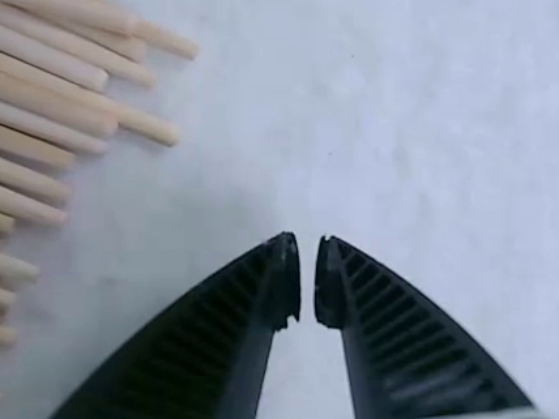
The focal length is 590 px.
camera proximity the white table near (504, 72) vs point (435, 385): point (435, 385)
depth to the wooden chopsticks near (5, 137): 14.2 centimeters
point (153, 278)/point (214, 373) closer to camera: point (214, 373)
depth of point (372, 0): 16.8 centimeters
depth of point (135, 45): 14.8 centimeters
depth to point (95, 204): 14.9 centimeters
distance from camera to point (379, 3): 16.8 centimeters
